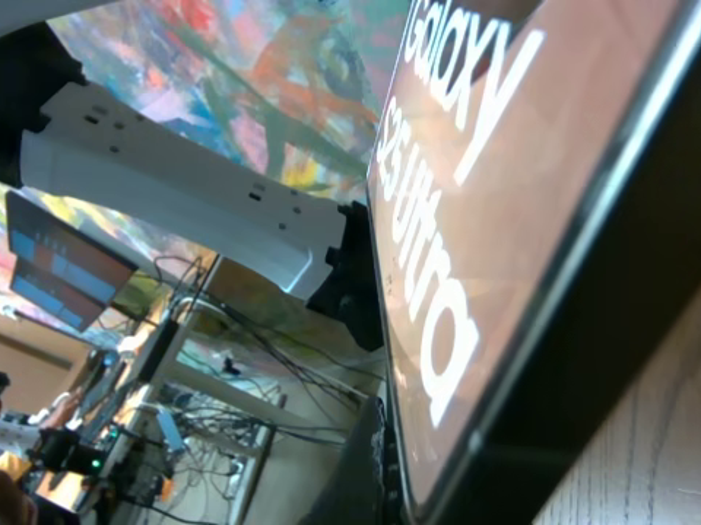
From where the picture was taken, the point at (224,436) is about 2.4 metres away.
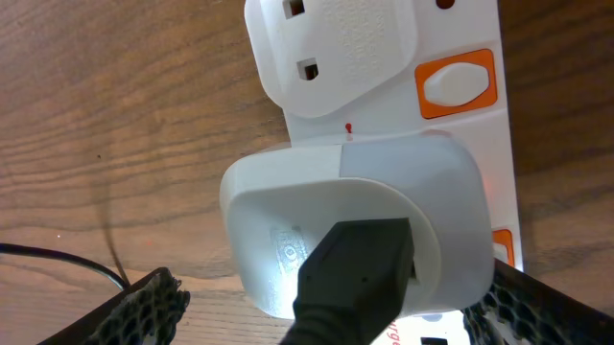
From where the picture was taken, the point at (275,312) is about 0.1 metres away.
